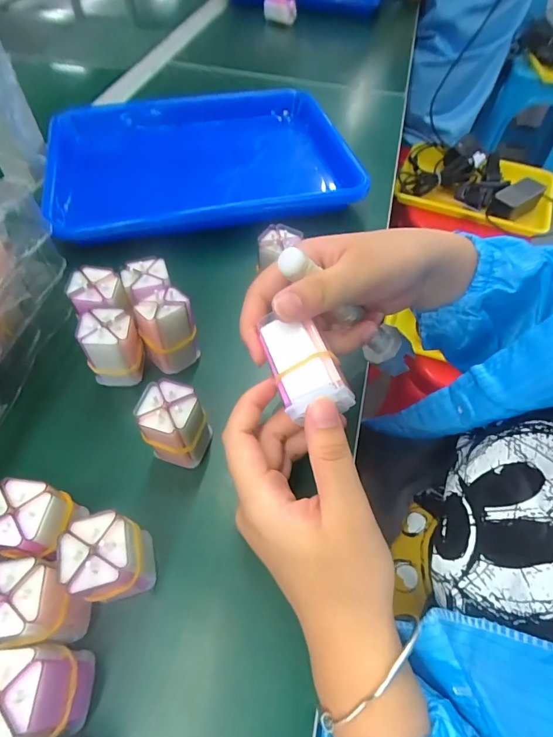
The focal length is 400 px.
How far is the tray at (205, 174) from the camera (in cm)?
46.5
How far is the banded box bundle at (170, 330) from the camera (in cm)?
30.6
